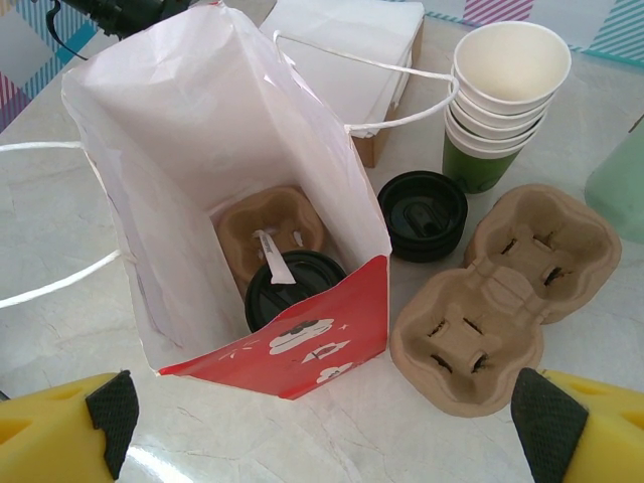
pixel (515,205) vs pixel (355,214) depth delta (cm) = 11
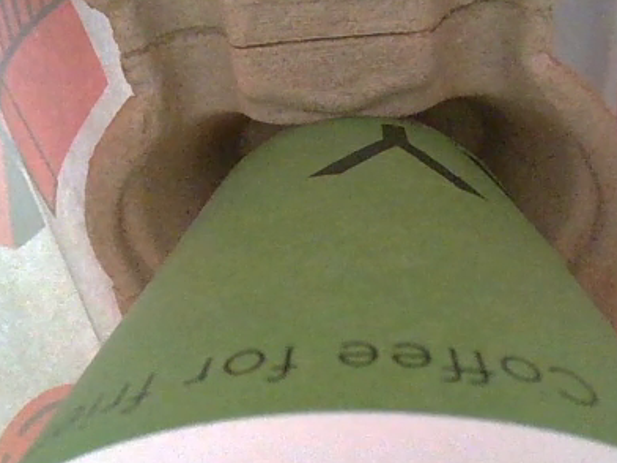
pixel (148,37) vs pixel (436,351) depth delta (cm) = 8
